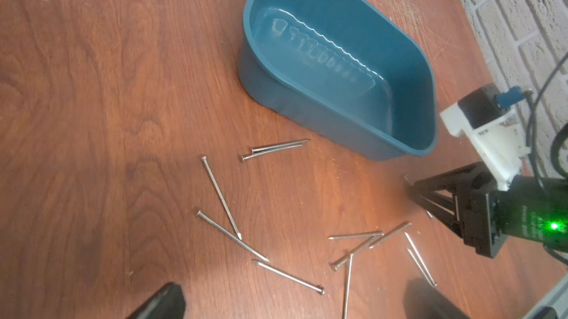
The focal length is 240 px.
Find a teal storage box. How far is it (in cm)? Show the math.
Location: (331, 66)
Endpoints: (310, 128), (373, 6)
Size in the image = √((373 − 310)² + (128 − 6)²) = 137 px
Physical size ≈ 17.0 cm
Depth = focal length × physical size / size in the image = 240 × 17.0 / 137 = 29.8 cm
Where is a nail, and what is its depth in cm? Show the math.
Location: (233, 223)
Endpoints: (203, 156), (240, 239)
Size in the image = √((240 − 203)² + (239 − 156)²) = 91 px
Physical size ≈ 7.6 cm
Depth = focal length × physical size / size in the image = 240 × 7.6 / 91 = 20.0 cm
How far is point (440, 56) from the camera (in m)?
0.492
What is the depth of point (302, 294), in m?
0.219
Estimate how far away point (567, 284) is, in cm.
45.9
